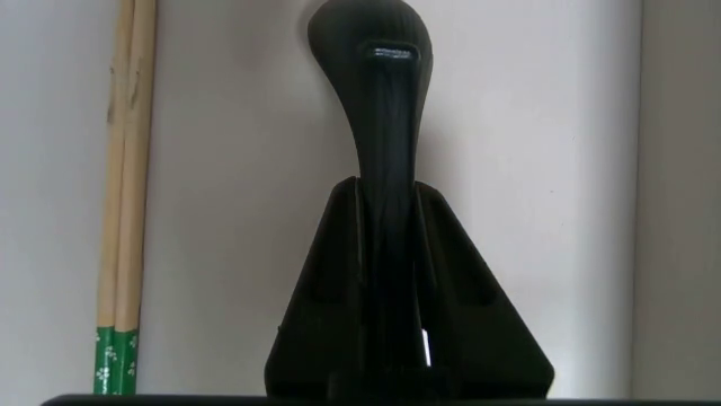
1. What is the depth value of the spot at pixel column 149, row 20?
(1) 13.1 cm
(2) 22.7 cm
1
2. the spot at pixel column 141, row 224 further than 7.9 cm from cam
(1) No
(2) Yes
2
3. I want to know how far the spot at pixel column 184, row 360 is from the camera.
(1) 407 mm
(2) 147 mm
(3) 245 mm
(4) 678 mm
2
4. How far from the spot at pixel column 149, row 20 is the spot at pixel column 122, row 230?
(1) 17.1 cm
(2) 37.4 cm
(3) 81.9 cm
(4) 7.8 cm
4
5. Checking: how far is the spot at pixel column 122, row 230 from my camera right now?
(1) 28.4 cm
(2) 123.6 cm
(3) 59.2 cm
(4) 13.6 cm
4
